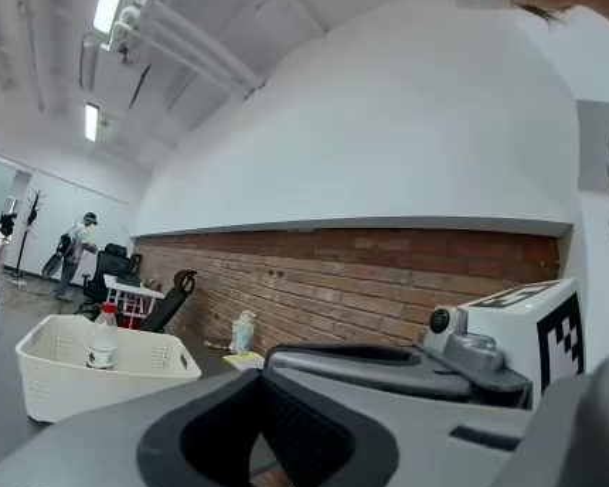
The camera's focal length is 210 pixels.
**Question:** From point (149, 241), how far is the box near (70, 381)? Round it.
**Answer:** 136 inches

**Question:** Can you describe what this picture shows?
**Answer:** It shows a room with a brick and white wall, a cream basket with a red-capped bottle, some black office chairs, a person in the background, and a grey gripper up close.

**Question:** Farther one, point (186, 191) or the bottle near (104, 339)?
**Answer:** Point (186, 191)

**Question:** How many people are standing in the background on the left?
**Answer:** One person.

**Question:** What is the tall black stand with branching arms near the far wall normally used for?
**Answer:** It looks like a coat stand, which is normally used for hanging up coats and hats.

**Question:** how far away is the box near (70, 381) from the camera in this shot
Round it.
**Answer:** 7 inches

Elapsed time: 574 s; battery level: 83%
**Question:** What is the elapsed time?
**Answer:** The elapsed time is 574 s.

